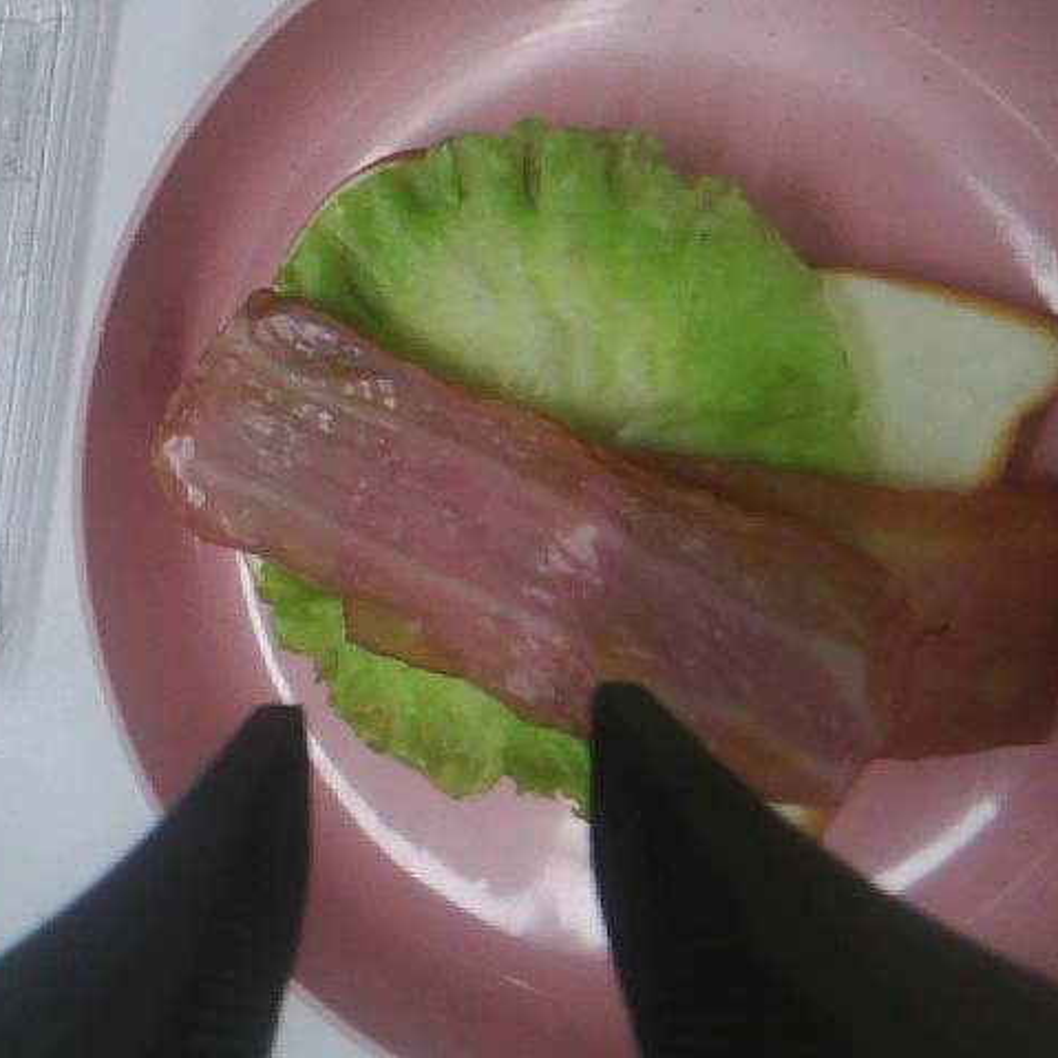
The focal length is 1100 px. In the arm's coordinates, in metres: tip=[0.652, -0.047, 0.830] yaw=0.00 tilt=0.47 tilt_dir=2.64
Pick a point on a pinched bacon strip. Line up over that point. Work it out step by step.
Pinched bacon strip: at (557, 566)
Spot straight below the gripper: (577, 630)
Error right in the image ≈ -0.004 m
Error up in the image ≈ 0.010 m
Image right, in the arm's axes = (cos(yaw), sin(yaw)) = (cos(0.00), sin(0.00)) = (1.000, 0.000)
Image up, in the arm's axes = (-sin(yaw), cos(yaw)) = (0.000, 1.000)
Move = error right × image right + error up × image up = -0.004 × (1.000, 0.000) + 0.010 × (0.000, 1.000) = (-0.004, 0.010) m
Goal = tip + move = (0.652, -0.047) + (-0.004, 0.010) = (0.648, -0.037) m
Length of the move = √((-0.004)² + 0.010²) = 0.011 m
Already lined up (within 0.02 m)? 0.011 < 0.02, so yes
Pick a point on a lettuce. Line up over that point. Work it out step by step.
Lettuce: at (544, 263)
Spot straight below the gripper: (577, 630)
Error right in the image ≈ -0.011 m
Error up in the image ≈ 0.058 m
Image right, in the arm's axes = (cos(yaw), sin(yaw)) = (cos(0.00), sin(0.00)) = (1.000, 0.000)
Image up, in the arm's axes = (-sin(yaw), cos(yaw)) = (0.000, 1.000)
Move = error right × image right + error up × image up = -0.011 × (1.000, 0.000) + 0.058 × (0.000, 1.000) = (-0.011, 0.058) m
Goal = tip + move = (0.652, -0.047) + (-0.011, 0.058) = (0.641, 0.011) m
Length of the move = √((-0.011)² + 0.058²) = 0.059 m
Already lined up (within 0.02 m)? 0.059 ≥ 0.02, so no
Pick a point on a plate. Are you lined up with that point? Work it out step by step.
Plate: at (937, 140)
Spot straight below the gripper: (577, 630)
Error right in the image ≈ 0.047 m
Error up in the image ≈ 0.077 m
Image right, in the arm's axes = (cos(yaw), sin(yaw)) = (cos(0.00), sin(0.00)) = (1.000, 0.000)
Image up, in the arm's axes = (-sin(yaw), cos(yaw)) = (0.000, 1.000)
Move = error right × image right + error up × image up = 0.047 × (1.000, 0.000) + 0.077 × (0.000, 1.000) = (0.047, 0.077) m
Goal = tip + move = (0.652, -0.047) + (0.047, 0.077) = (0.699, 0.030) m
Length of the move = √(0.047² + 0.077²) = 0.090 m
Lined up (within 0.02 m)? 0.090 ≥ 0.02, so no
